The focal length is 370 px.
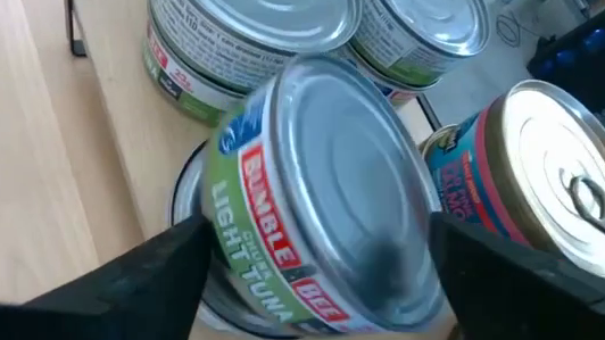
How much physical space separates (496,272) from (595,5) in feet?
9.871

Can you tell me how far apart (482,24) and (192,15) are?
16.1 centimetres

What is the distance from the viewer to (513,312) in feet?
0.248

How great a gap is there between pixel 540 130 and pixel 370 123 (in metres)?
0.085

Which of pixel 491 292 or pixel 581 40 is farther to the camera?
pixel 581 40

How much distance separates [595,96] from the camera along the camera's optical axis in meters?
2.253

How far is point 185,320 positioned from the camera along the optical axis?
86 mm

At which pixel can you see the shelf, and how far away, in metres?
(115, 65), 0.171 metres

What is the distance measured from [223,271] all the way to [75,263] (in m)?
0.114

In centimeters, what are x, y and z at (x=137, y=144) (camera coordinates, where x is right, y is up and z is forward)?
(-7.4, 1.1, 16.2)

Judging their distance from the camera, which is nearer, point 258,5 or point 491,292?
point 491,292

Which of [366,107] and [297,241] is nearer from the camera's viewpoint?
[297,241]

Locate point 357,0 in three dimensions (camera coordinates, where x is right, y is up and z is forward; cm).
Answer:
(2.4, 7.5, 16.6)

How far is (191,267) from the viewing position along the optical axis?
0.088 m

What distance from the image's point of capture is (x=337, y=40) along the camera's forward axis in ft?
0.499

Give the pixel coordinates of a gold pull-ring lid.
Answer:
(556,162)

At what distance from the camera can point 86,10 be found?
174mm

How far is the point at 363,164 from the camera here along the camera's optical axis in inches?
4.25

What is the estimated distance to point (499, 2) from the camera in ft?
8.444
